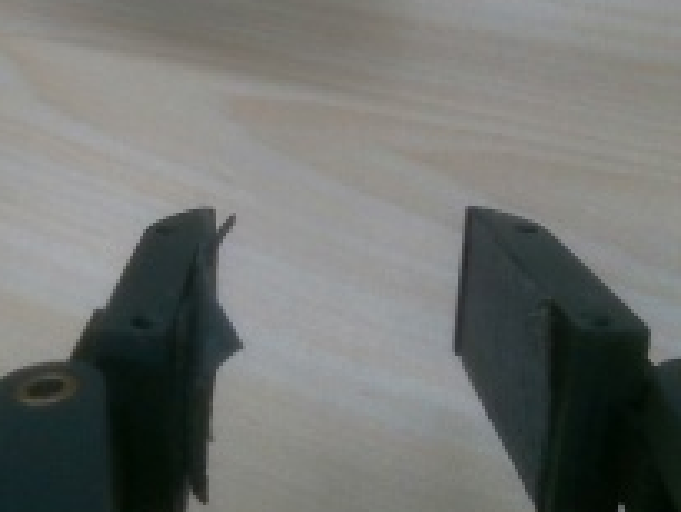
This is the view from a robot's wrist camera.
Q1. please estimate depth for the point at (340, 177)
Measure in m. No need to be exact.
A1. 0.17 m.

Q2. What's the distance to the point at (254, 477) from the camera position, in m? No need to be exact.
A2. 0.15 m.

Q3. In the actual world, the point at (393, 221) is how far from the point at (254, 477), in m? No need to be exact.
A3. 0.06 m.

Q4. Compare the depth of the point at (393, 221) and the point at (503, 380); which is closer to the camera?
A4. The point at (503, 380).

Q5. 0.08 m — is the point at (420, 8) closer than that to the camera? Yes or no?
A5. No.

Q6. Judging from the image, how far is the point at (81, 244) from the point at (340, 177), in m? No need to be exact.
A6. 0.07 m.

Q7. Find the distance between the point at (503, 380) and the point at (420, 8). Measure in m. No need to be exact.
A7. 0.13 m.

